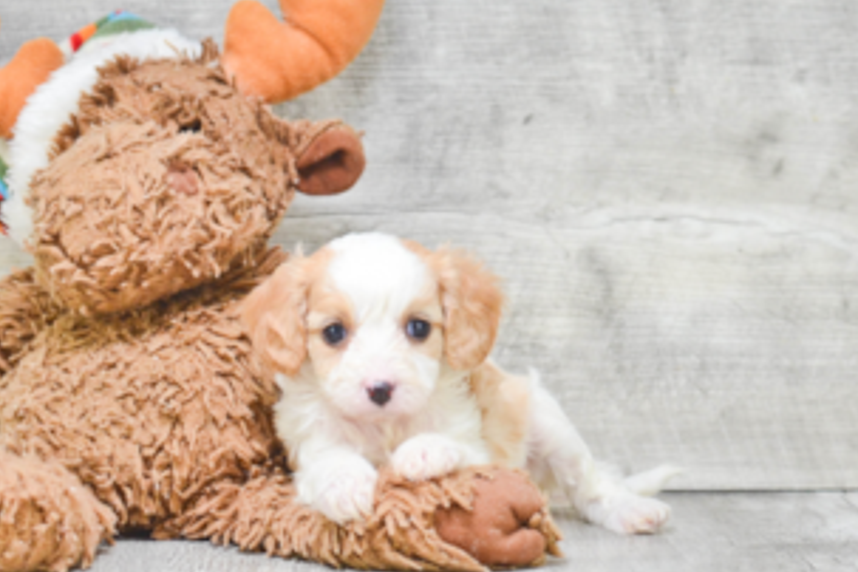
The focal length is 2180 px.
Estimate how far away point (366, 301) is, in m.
1.048
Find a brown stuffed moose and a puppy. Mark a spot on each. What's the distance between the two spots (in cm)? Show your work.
Brown stuffed moose: pixel (145, 295), depth ~ 111.2 cm
Puppy: pixel (412, 380), depth ~ 104.2 cm
Offset in the image plane ~ 13.9 cm
Depth offset = 111.2 - 104.2 = 7.0 cm
Distance = sqrt(offset in the image plane**2 + depth offset**2) = sqrt(13.9**2 + 7.0**2) = 15.6 cm
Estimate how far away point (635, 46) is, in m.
1.246
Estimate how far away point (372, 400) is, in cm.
104.0
